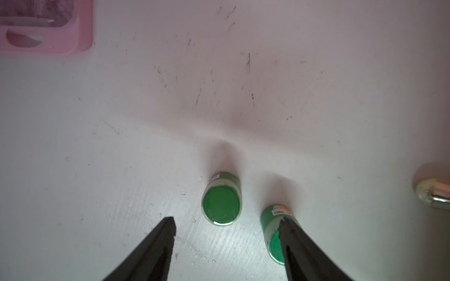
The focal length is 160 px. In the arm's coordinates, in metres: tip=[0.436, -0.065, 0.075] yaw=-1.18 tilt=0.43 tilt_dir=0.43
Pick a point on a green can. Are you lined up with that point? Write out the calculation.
Green can: pixel (222, 196)
Going straight down, the gripper lands at: (227, 202)
Error right in the image ≈ -0.003 m
Error up in the image ≈ 0.005 m
Image right, in the arm's axes = (cos(yaw), sin(yaw)) = (cos(-1.18), sin(-1.18)) = (0.381, -0.925)
Image up, in the arm's axes = (-sin(yaw), cos(yaw)) = (0.925, 0.381)
Move = error right · image right + error up · image up = -0.003 · (0.381, -0.925) + 0.005 · (0.925, 0.381) = (0.003, 0.005) m
New position = tip + move = (0.436, -0.065) + (0.003, 0.005) = (0.439, -0.060) m
Distance to move = √(0.003² + 0.005²) = 0.006 m
Lined up (within 0.02 m)? 0.006 < 0.02, so yes
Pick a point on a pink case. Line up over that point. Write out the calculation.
Pink case: pixel (68, 39)
Going straight down, the gripper lands at: (227, 202)
Error right in the image ≈ -0.145 m
Error up in the image ≈ 0.133 m
Image right, in the arm's axes = (cos(yaw), sin(yaw)) = (cos(-1.18), sin(-1.18)) = (0.381, -0.925)
Image up, in the arm's axes = (-sin(yaw), cos(yaw)) = (0.925, 0.381)
Move = error right · image right + error up · image up = -0.145 · (0.381, -0.925) + 0.133 · (0.925, 0.381) = (0.068, 0.185) m
New position = tip + move = (0.436, -0.065) + (0.068, 0.185) = (0.504, 0.120) m
Distance to move = √(0.068² + 0.185²) = 0.197 m
Lined up already (within 0.02 m)? 0.197 ≥ 0.02, so no
